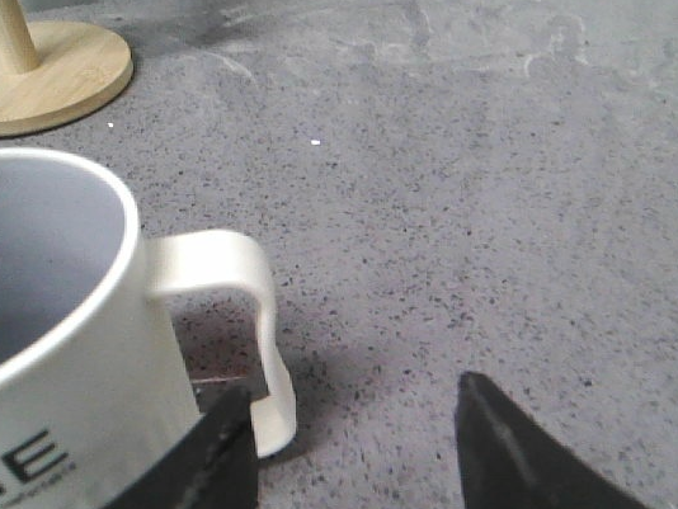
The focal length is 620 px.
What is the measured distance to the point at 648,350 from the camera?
0.678ft

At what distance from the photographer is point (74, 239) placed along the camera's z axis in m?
0.156

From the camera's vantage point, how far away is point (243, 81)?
1.218 feet

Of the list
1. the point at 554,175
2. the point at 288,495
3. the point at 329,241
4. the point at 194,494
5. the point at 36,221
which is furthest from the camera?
the point at 554,175

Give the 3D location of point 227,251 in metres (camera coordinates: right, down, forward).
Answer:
(-0.024, -0.001, 0.135)

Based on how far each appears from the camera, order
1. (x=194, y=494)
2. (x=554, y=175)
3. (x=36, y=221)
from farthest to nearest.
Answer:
(x=554, y=175) → (x=36, y=221) → (x=194, y=494)

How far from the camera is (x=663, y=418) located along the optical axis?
18.8 cm

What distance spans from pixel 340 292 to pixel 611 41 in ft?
0.878

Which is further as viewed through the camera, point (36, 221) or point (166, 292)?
point (36, 221)

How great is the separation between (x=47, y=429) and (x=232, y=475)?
44 mm

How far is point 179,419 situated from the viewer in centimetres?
16.1

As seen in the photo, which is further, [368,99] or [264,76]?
[264,76]

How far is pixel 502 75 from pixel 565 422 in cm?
23.1

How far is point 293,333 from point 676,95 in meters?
0.250

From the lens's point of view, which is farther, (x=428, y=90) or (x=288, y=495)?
(x=428, y=90)

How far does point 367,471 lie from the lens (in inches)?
7.16

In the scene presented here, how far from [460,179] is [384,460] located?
14.6 centimetres

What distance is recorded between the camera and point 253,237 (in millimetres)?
264

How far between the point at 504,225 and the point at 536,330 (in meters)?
0.059

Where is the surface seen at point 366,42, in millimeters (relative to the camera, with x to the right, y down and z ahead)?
(18, -137, 403)

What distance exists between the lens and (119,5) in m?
0.472

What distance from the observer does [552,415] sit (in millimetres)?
191

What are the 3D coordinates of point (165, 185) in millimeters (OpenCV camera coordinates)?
(-82, -33, 298)
